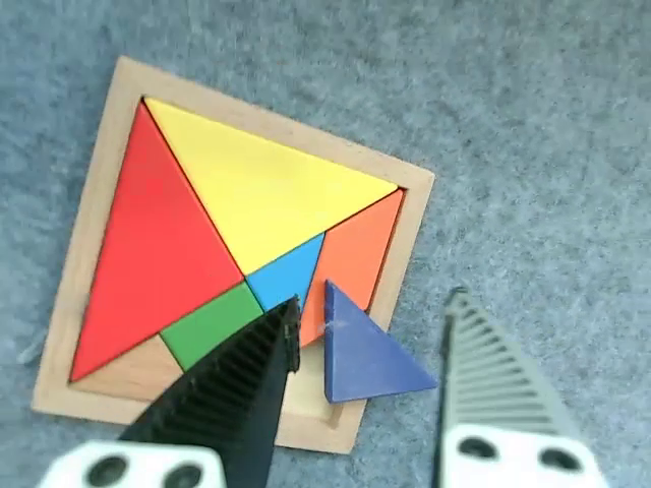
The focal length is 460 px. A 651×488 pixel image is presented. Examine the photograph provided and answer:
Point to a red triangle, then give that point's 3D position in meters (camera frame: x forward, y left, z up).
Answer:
(154,245), at (0.159, 0.059, 0.000)

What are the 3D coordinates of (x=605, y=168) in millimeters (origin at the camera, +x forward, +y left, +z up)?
(212, -129, 36)

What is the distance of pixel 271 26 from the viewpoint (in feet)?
0.549

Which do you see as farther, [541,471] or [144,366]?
[144,366]

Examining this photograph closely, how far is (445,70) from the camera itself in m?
0.186

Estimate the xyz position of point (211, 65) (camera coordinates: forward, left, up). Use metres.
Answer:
(0.164, 0.041, 0.064)

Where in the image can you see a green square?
(209, 323)

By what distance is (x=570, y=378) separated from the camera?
0.732ft

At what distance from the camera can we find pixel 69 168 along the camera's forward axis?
0.158m

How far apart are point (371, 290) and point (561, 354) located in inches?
4.20

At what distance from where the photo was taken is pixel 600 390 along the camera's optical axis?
22.9cm

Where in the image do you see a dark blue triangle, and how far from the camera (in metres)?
(361, 351), 0.180 metres

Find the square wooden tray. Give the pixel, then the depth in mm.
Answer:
(412, 218), 184 mm

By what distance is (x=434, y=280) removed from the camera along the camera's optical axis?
19.8 centimetres

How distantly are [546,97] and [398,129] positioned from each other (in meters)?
0.070

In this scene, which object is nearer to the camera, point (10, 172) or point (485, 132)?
point (10, 172)

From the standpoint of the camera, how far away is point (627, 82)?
20.9 cm

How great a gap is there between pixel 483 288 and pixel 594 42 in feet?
0.387

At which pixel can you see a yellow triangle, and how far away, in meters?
[255,183], 0.165 meters

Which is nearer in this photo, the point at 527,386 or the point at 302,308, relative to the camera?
the point at 527,386

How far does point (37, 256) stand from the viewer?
6.27 inches

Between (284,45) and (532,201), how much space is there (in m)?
0.126
